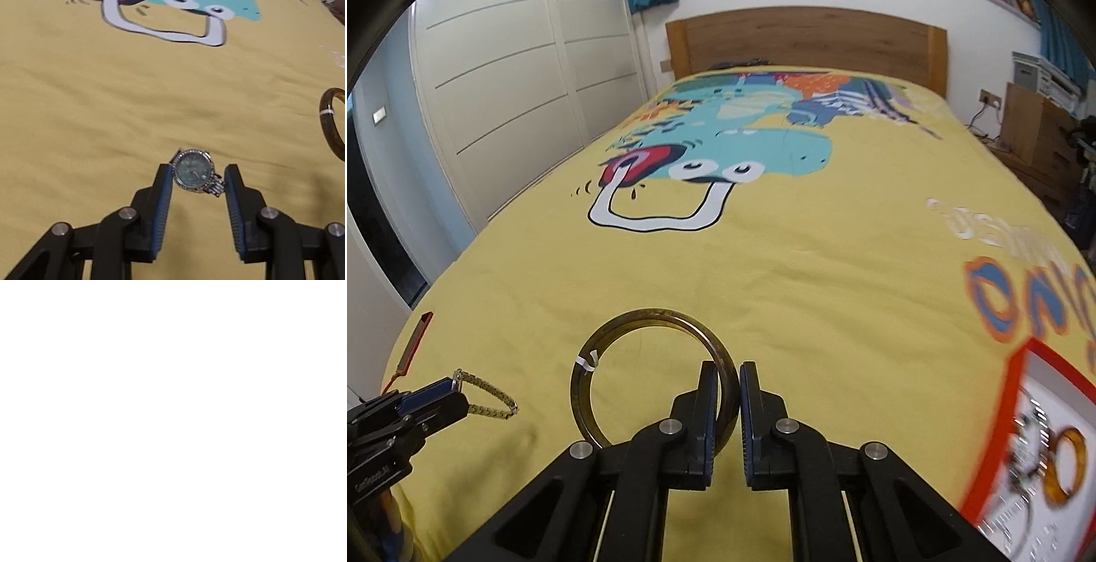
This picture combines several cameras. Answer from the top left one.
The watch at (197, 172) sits 12.0 cm from the camera.
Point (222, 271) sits 17.9 cm from the camera.
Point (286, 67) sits 34.9 cm from the camera.
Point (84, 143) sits 23.0 cm from the camera.
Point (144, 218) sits 8.0 cm from the camera.
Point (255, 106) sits 29.0 cm from the camera.
